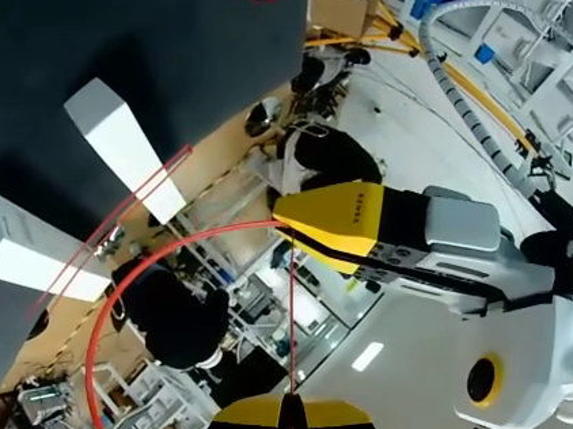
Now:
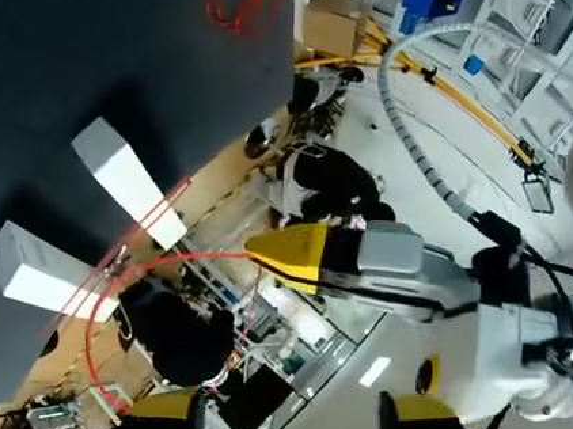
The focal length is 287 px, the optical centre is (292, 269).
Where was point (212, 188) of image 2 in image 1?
[210, 164]
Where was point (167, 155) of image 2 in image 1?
[167, 122]
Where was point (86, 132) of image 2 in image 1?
[80, 93]
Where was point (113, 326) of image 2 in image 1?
[105, 305]
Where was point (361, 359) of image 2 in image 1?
[354, 343]
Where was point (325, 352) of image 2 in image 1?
[317, 334]
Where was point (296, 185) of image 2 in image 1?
[297, 164]
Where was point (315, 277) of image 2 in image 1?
[365, 252]
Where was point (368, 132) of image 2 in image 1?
[371, 115]
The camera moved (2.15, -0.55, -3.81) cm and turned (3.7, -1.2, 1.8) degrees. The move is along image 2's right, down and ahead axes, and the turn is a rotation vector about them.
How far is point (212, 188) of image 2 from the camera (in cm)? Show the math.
Same point in image 1: (210, 164)
Lens distortion: too large to triangulate
Depth ≈ 204.3 cm
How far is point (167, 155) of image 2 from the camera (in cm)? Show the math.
Same point in image 1: (167, 122)
Lens distortion: too large to triangulate
Depth ≈ 49.9 cm
